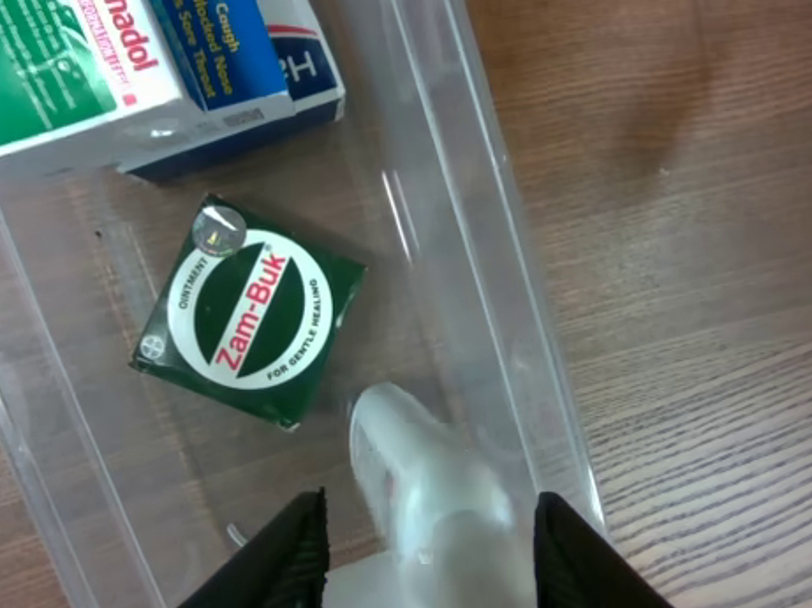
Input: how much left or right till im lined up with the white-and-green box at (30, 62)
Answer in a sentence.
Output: It comes to 8.5 cm left.
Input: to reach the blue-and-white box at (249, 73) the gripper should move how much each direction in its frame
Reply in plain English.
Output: To get to the blue-and-white box at (249, 73): 5.0 cm left, 6.4 cm up and 9.8 cm forward.
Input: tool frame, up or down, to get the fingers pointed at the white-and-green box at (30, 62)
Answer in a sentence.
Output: For pointing at the white-and-green box at (30, 62), the required vertical shift in the end effector's frame is up.
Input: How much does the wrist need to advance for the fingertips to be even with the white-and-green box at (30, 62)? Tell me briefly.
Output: Approx. 6.1 cm.
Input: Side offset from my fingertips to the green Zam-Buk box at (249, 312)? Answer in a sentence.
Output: I'd say 6.5 cm left.
